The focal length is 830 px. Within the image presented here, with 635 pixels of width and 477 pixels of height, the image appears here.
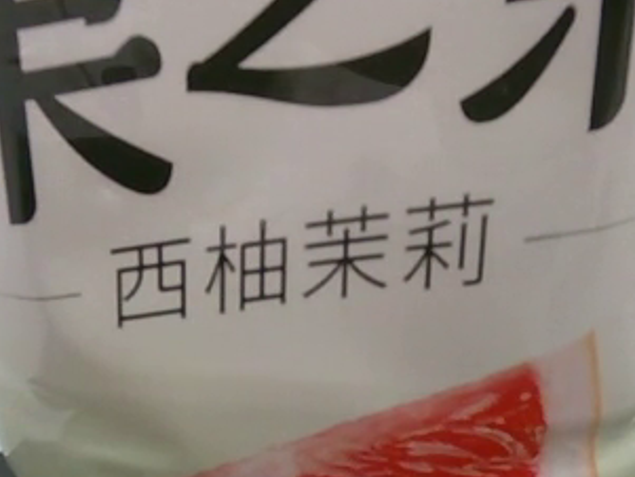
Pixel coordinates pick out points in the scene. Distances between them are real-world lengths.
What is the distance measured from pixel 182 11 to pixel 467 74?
0.84 inches

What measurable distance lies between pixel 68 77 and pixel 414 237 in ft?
0.10

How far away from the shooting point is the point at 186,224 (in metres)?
0.07

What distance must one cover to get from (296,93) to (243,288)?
16mm

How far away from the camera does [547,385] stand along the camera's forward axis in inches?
2.71

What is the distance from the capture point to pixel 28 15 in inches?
2.45

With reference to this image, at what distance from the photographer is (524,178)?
0.06m

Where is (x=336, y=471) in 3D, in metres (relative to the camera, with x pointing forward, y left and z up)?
(0.071, -0.002, -0.020)

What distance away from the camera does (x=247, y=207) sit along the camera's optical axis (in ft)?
0.21

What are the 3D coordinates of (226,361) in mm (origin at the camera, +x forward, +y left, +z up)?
(70, 8, -11)

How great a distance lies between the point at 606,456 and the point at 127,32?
5.4cm

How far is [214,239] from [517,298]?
2.5 cm

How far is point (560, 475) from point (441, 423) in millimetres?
12

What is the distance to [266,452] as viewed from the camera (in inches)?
2.82

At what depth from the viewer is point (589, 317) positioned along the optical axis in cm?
6.7

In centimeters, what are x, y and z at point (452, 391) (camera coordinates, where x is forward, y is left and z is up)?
(6.9, -1.1, -1.3)

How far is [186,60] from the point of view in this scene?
62 mm

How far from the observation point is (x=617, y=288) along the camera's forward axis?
6.7cm
